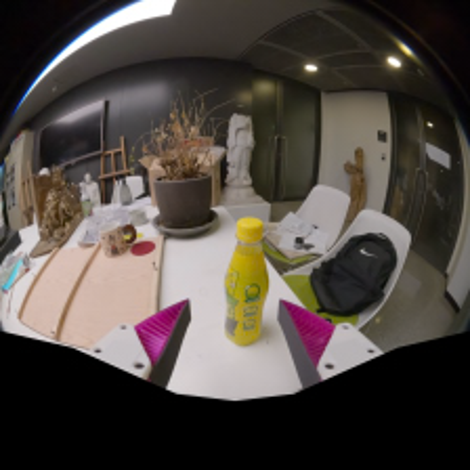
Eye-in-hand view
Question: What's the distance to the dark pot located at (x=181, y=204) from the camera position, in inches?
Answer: It's about 23.9 in away.

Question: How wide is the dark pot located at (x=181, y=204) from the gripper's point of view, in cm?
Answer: Something like 19.5 cm.

